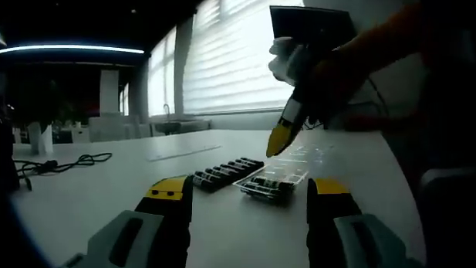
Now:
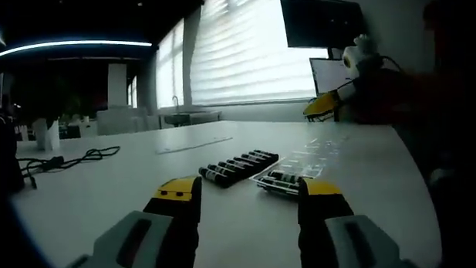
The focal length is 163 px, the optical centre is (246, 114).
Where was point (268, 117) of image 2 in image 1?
[258, 126]
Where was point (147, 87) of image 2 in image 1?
[139, 95]
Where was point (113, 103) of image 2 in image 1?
[104, 109]
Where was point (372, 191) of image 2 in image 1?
[354, 196]
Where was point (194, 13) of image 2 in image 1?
[186, 22]
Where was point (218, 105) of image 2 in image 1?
[209, 114]
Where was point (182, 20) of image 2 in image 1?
[174, 28]
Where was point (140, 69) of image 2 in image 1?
[132, 77]
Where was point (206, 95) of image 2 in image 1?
[197, 104]
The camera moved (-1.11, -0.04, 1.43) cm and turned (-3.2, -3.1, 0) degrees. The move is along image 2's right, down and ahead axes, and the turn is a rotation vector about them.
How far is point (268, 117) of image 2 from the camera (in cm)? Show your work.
Same point in image 1: (258, 126)
Lens distortion: small
Without the rotation = (258, 126) rotated by (3.2, 3.1, 0) degrees = (267, 117)
Parallax in x = 267 - 268 = -1 px, too small to triangulate
Depth by eye ≈ 140.5 cm
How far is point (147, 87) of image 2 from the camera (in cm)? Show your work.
Same point in image 1: (139, 95)
Lens distortion: too large to triangulate
Depth by eye ≈ 385.6 cm
